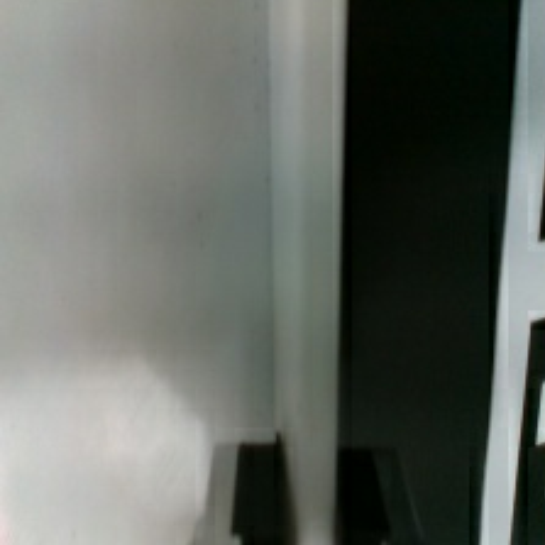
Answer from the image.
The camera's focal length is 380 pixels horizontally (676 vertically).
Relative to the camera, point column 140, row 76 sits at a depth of 7.7 centimetres.
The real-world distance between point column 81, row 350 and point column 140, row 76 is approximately 3.3 centimetres.
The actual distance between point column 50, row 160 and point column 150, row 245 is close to 2.1 centimetres.
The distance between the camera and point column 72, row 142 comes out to 7.7 centimetres.
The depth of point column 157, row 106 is 7.9 centimetres.
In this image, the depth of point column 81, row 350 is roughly 7.8 centimetres.
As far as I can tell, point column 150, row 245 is 8.3 centimetres from the camera.
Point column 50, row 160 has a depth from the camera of 7.7 centimetres.
